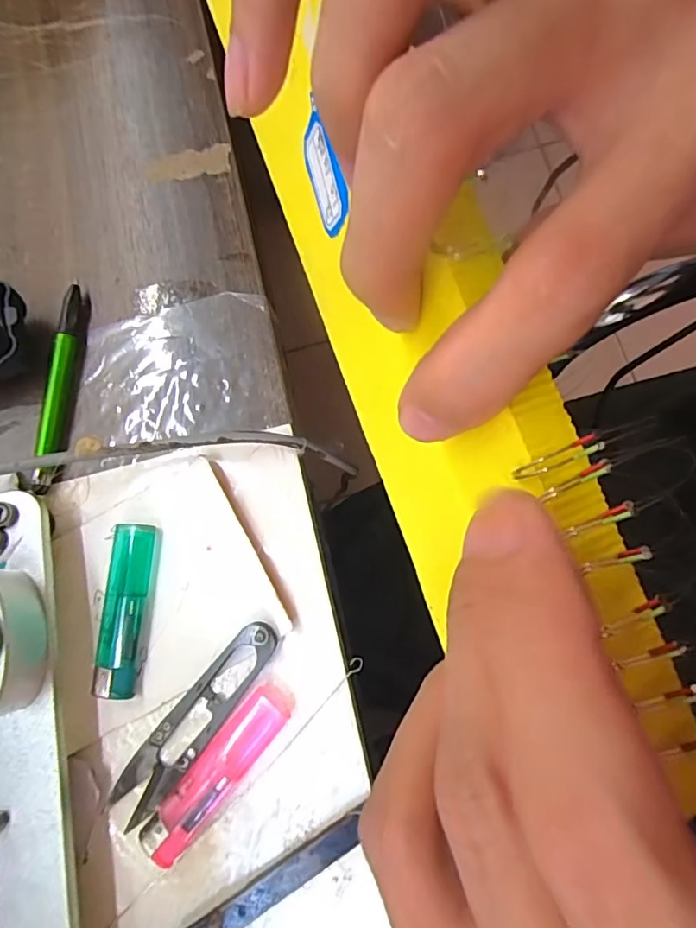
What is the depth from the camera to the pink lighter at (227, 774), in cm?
22.7
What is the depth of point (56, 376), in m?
0.270
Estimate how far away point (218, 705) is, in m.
0.223
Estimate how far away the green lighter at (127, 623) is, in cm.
24.6
